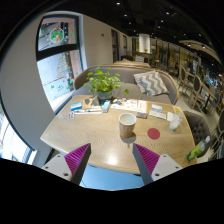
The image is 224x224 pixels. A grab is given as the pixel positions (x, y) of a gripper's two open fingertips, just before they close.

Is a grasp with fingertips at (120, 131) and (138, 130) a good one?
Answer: No

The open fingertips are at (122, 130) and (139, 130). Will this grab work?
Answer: No

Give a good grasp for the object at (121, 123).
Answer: [[118, 125], [135, 127]]

